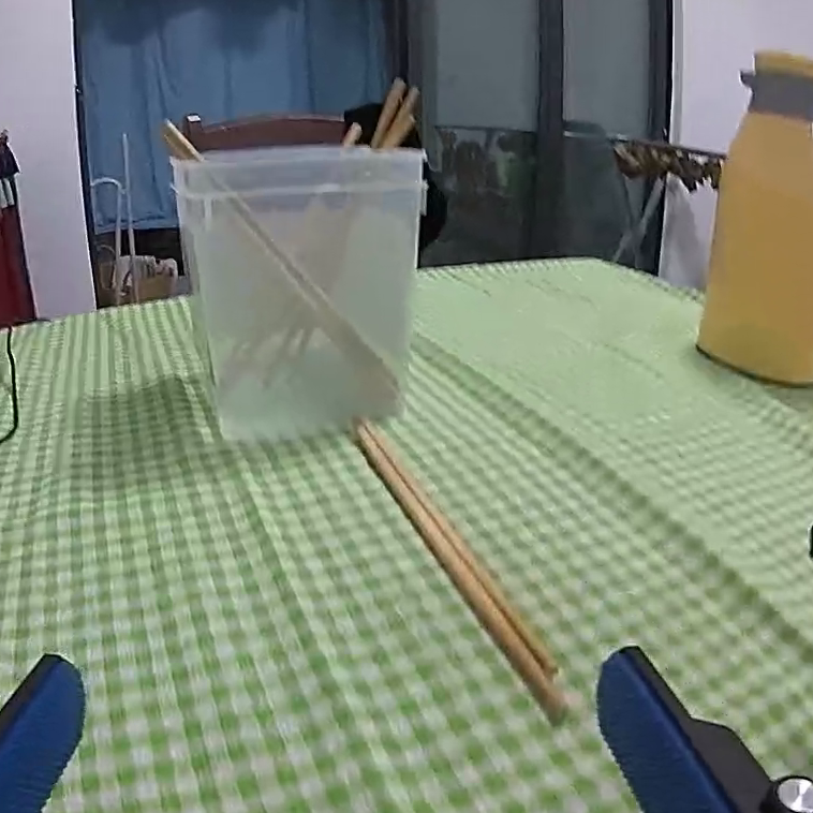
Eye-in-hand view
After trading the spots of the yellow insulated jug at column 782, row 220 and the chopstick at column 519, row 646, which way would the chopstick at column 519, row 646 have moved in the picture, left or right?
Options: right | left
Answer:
right
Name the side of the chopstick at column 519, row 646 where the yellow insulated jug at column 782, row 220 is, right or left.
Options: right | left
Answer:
right
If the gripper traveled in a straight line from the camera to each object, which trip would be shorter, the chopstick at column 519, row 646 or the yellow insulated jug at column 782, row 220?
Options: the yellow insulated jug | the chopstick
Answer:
the chopstick
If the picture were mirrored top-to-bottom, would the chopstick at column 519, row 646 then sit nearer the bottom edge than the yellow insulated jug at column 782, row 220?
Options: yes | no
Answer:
no
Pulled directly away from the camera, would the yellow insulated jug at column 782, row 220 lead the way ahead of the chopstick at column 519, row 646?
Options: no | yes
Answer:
yes
